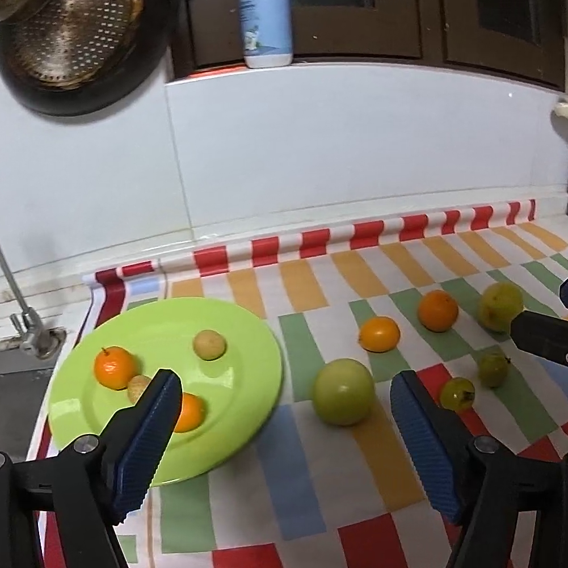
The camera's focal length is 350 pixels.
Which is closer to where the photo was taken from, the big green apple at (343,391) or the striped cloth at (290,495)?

striped cloth

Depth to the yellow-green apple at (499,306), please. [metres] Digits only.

0.288

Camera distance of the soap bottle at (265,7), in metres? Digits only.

0.310

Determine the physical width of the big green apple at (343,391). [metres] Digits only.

0.046

